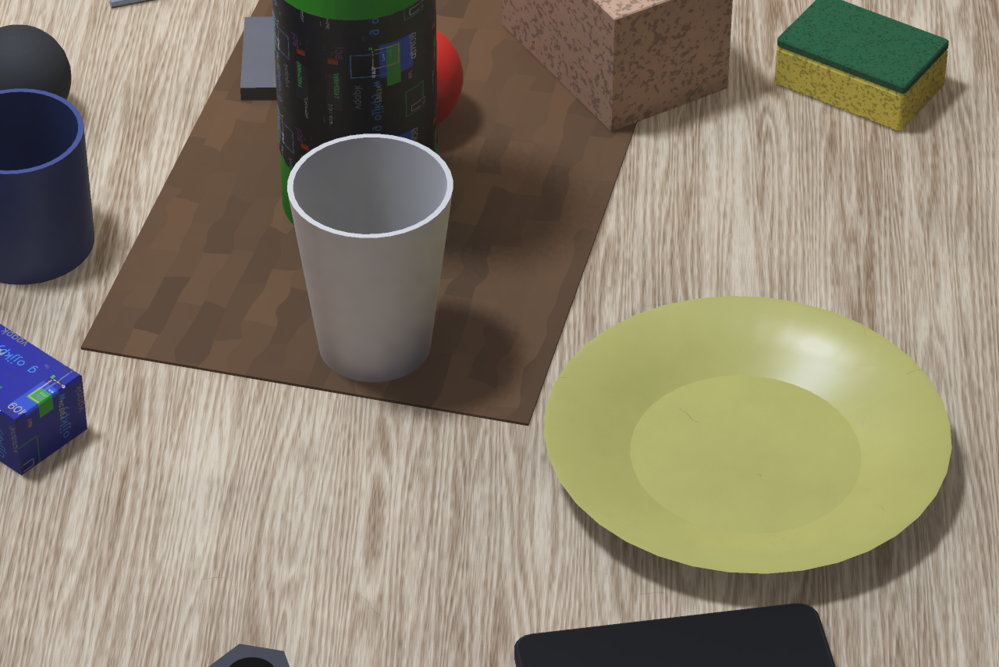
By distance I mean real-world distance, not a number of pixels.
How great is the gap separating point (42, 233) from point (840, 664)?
504 mm

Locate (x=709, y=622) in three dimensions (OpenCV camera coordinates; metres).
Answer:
(0.103, 0.141, 1.688)

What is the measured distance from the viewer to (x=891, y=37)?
2.01 meters

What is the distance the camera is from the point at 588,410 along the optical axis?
1.79 metres

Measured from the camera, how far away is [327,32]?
5.962 feet

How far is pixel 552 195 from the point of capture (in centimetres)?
194.7

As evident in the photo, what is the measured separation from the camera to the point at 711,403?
5.949 ft

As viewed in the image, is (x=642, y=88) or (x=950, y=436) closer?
(x=950, y=436)

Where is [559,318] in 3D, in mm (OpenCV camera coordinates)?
(33, -8, 1868)

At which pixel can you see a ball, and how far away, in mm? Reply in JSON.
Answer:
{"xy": [33, 61], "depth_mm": 1955}

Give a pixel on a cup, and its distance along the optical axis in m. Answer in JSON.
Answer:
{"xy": [371, 273], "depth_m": 1.766}

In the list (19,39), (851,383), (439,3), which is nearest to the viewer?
(851,383)

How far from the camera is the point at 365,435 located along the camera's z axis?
180.0 centimetres

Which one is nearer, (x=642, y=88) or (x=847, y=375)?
(x=847, y=375)

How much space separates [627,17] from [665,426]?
267mm

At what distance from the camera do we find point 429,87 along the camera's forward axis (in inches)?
73.71

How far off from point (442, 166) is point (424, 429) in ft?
0.45

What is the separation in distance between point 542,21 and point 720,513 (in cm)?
39.3

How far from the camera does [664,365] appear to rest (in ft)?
6.00
